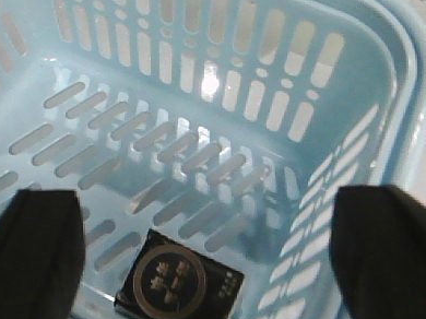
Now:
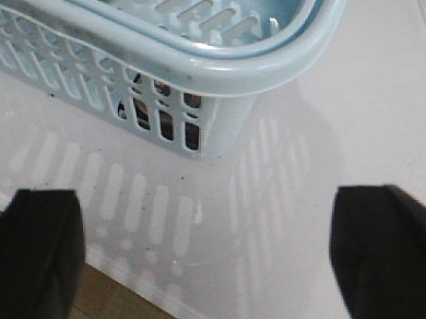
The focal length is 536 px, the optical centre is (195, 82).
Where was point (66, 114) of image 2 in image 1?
hidden
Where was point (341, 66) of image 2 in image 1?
hidden
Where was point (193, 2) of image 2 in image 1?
[200, 147]
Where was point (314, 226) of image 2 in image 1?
out of view
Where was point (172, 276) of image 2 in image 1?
out of view
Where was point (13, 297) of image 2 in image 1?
on the gripper
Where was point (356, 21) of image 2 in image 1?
hidden
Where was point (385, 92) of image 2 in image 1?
hidden
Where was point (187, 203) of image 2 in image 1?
out of view
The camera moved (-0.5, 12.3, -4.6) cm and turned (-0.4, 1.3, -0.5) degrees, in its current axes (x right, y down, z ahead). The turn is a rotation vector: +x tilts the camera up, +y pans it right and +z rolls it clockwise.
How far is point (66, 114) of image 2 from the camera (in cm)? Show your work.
Same point in image 1: hidden, so can't triangulate
Depth ≈ 42.7 cm
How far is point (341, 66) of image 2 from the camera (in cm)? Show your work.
Same point in image 1: hidden, so can't triangulate
Depth ≈ 46.5 cm
